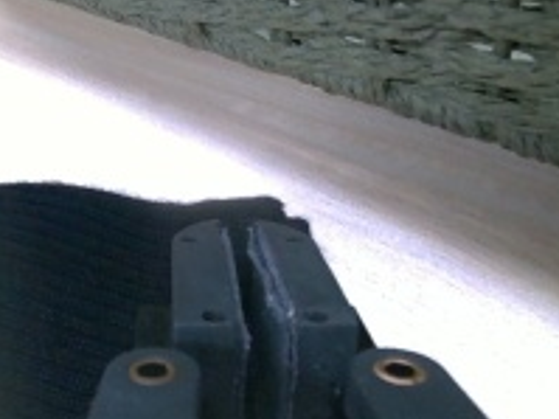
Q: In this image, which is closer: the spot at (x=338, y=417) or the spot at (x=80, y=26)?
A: The closer one is the spot at (x=338, y=417).
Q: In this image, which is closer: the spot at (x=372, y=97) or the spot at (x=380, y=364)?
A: The closer one is the spot at (x=380, y=364).
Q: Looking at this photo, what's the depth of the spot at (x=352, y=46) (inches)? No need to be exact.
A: The spot at (x=352, y=46) sits about 5 in away.
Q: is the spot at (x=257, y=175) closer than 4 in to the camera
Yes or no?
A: No
